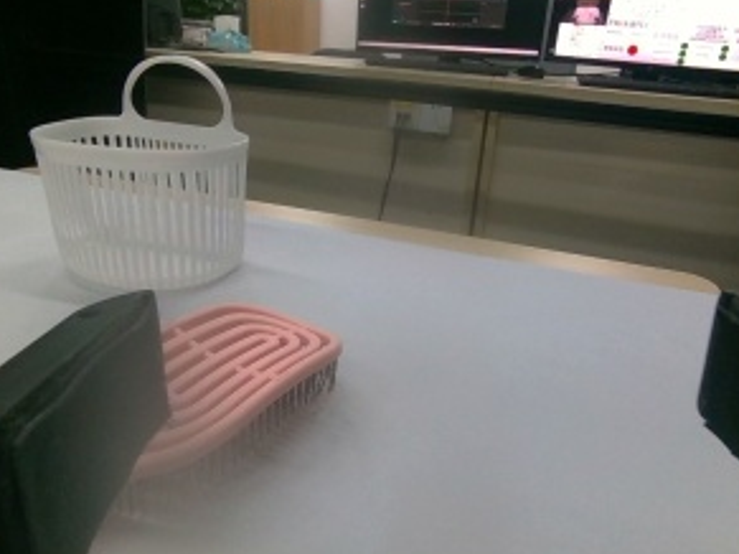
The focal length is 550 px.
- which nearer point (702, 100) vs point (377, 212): Point (702, 100)
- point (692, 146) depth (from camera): 4.3 feet
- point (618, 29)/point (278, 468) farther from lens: Point (618, 29)
